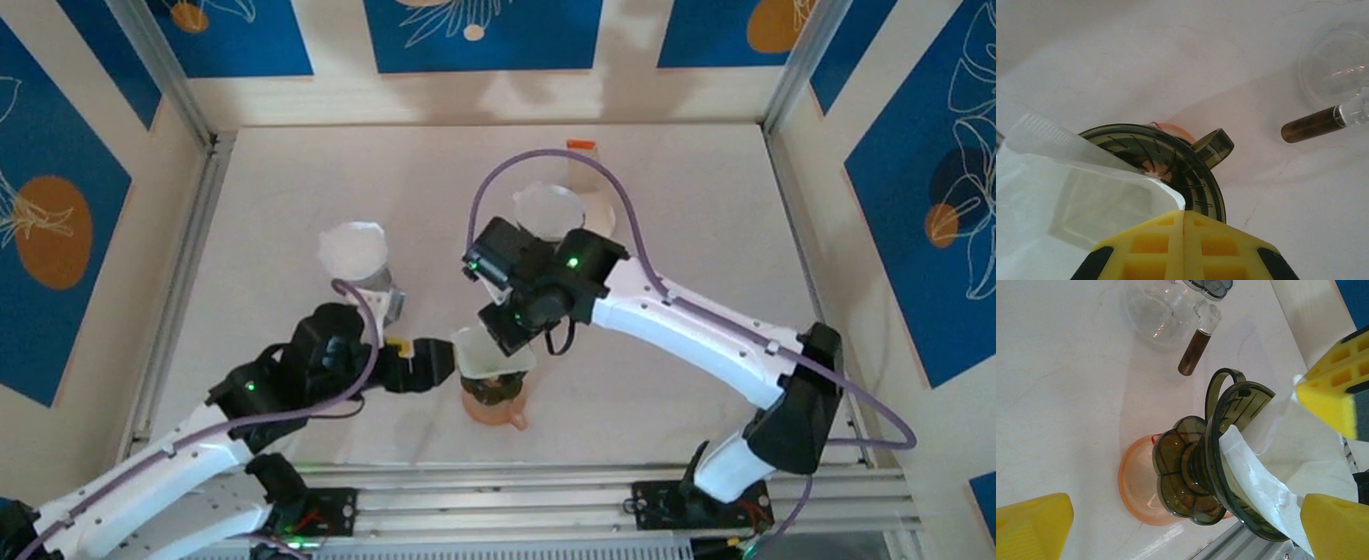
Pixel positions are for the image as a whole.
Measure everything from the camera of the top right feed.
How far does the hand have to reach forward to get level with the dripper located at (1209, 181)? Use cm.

3 centimetres

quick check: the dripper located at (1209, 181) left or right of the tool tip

right

